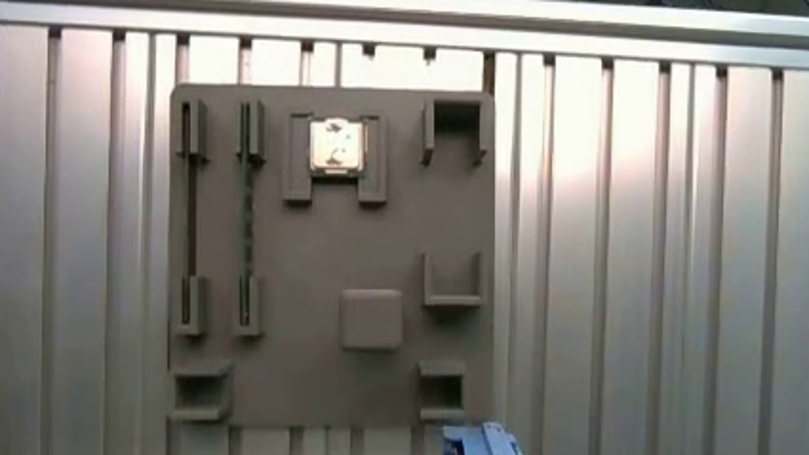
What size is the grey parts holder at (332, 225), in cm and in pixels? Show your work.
Real size: about 21.6 cm
Opposite edges: (332, 90), (332, 425)
Size in pixels = 425 - 90 = 335 px
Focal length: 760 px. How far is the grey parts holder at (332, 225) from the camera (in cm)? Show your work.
Depth = focal length * real size / size in pixels = 760 * 21.6 / 335 = 49.0 cm
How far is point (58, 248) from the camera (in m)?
0.480
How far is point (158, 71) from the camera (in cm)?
48.2
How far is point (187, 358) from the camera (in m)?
0.471
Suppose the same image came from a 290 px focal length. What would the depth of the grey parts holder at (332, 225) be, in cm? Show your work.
Depth = focal length * real size / size in pixels = 290 * 21.6 / 335 = 18.7 cm
